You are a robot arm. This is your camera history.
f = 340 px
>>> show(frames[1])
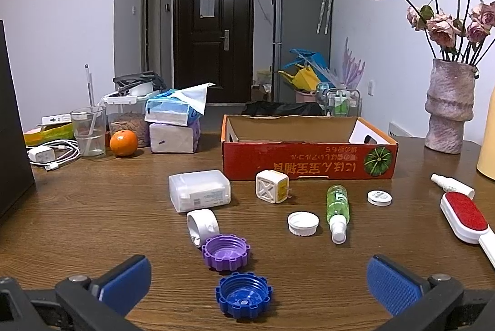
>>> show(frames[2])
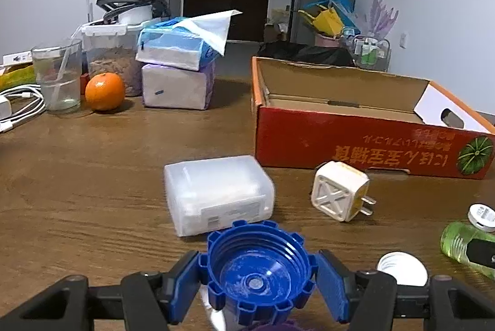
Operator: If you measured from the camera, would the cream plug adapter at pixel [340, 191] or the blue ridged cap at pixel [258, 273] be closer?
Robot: The blue ridged cap.
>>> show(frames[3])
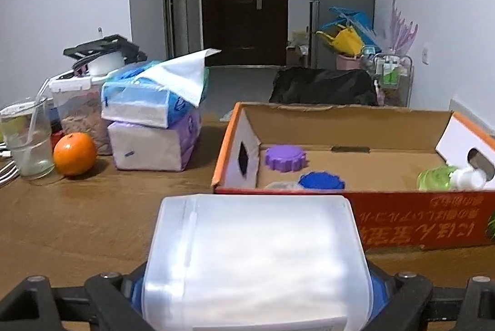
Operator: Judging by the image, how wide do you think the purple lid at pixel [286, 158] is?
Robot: 54 millimeters.
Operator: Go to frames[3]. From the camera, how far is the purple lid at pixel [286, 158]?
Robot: 427 millimeters.
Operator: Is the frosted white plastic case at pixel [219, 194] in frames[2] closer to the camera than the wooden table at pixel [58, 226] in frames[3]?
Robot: Yes.
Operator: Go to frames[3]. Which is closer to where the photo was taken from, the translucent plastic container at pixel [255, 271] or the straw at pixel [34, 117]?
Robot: The translucent plastic container.
